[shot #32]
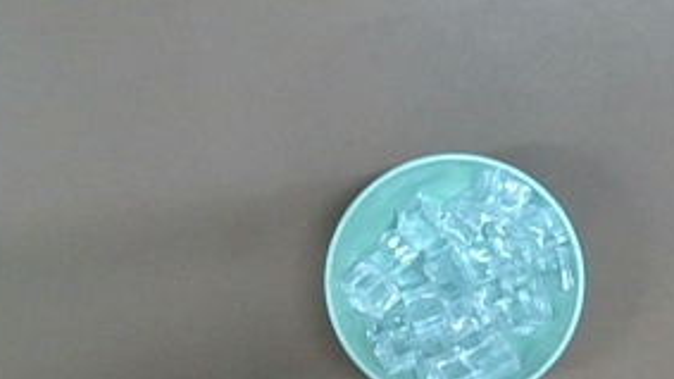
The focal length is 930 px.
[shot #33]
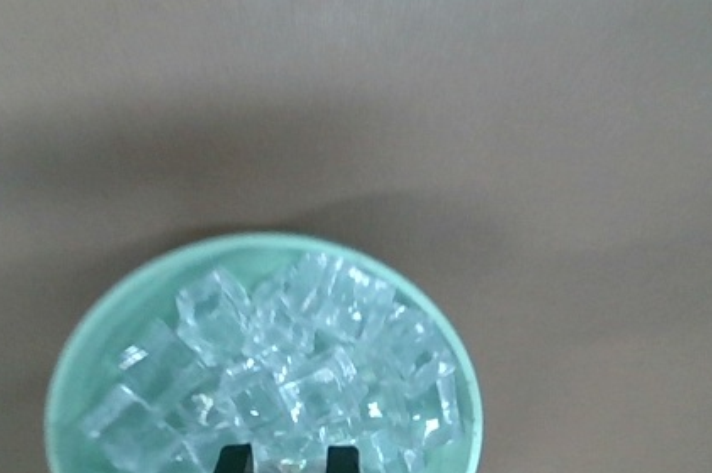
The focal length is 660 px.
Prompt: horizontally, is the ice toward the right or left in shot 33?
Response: left

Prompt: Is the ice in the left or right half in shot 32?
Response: right

